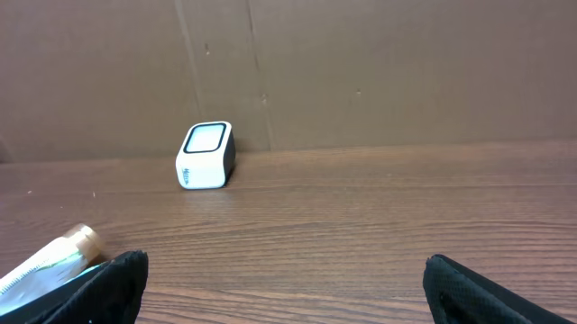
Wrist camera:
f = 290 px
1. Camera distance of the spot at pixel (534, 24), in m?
I'd estimate 0.49 m.
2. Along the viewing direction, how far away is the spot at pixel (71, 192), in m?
Roughly 0.59 m from the viewpoint.
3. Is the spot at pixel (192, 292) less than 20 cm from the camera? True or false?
false
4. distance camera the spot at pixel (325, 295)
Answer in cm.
Approximately 30 cm.
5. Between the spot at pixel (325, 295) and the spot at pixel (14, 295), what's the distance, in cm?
About 31 cm apart.
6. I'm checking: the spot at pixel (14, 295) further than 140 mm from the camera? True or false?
true
